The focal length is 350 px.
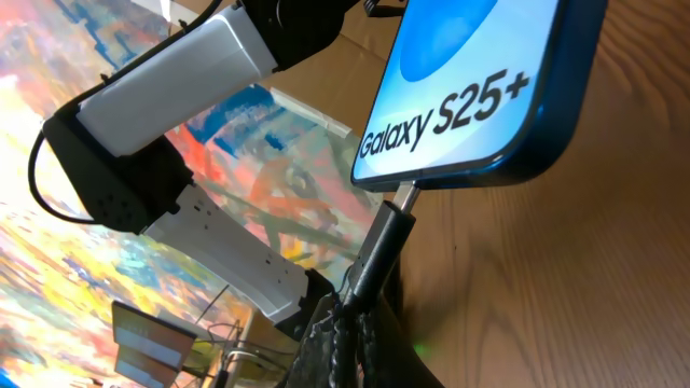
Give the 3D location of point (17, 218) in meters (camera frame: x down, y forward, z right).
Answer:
(0.111, 1.496, -1.398)

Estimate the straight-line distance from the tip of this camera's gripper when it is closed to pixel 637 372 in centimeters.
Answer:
25.4

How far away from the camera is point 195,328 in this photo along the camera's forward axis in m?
1.871

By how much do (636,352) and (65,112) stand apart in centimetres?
47.4

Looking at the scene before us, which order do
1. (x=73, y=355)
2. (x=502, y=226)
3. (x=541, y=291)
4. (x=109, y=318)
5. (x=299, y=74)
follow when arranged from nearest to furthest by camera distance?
1. (x=541, y=291)
2. (x=502, y=226)
3. (x=299, y=74)
4. (x=109, y=318)
5. (x=73, y=355)

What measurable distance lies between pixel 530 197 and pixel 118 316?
68.68 inches

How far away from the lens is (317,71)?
32.88 inches

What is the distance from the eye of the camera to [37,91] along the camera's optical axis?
0.997 metres

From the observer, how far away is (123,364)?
198.8 cm

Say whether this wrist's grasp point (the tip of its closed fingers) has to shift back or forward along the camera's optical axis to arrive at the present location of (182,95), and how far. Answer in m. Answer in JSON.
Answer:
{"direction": "forward", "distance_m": 0.188}

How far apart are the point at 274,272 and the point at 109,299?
1884 mm

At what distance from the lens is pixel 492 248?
40.7 cm

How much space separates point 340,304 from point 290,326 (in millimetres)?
389

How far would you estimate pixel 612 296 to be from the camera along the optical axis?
0.264m

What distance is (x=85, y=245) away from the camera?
5.108 feet

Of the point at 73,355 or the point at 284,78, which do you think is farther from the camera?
the point at 73,355

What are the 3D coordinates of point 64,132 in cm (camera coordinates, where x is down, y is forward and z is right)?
(-5.0, 28.8, -23.1)

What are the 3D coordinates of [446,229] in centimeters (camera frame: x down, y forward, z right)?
(5.3, 50.7, 15.3)

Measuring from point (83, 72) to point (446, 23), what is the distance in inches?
44.96

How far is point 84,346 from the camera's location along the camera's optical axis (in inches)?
92.97

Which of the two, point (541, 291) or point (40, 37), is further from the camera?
point (40, 37)

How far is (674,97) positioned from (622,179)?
0.077m

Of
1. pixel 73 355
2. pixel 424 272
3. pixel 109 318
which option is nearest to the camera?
pixel 424 272

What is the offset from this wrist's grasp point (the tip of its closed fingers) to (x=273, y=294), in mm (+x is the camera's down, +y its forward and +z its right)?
(94, 344, -86)

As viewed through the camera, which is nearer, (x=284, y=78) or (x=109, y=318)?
(x=284, y=78)

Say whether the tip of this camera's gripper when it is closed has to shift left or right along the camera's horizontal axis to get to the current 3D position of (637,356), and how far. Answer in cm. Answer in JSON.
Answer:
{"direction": "right", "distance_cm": 20.0}

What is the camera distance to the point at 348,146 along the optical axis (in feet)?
3.283
